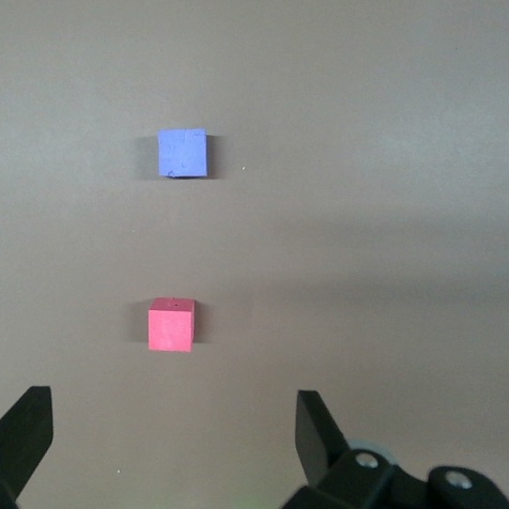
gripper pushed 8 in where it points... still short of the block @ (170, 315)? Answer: yep
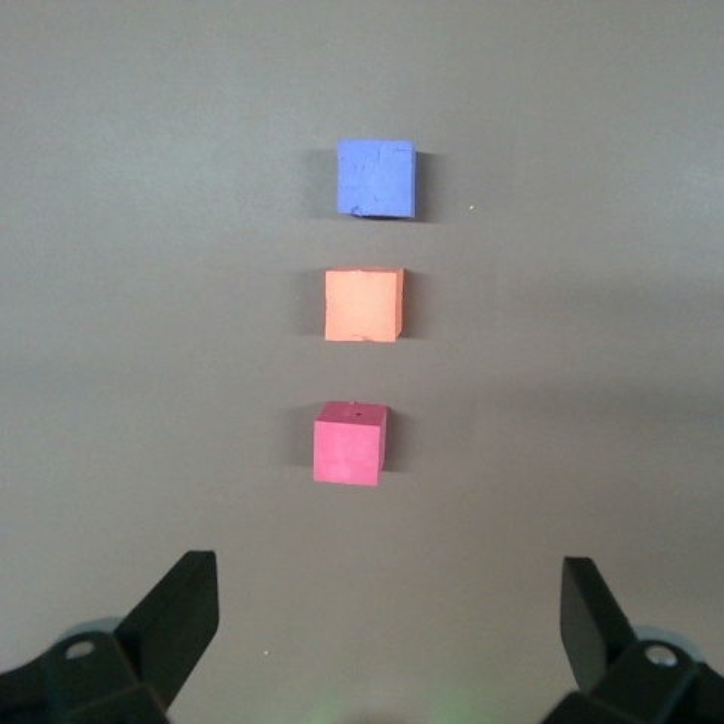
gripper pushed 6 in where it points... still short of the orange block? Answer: yep
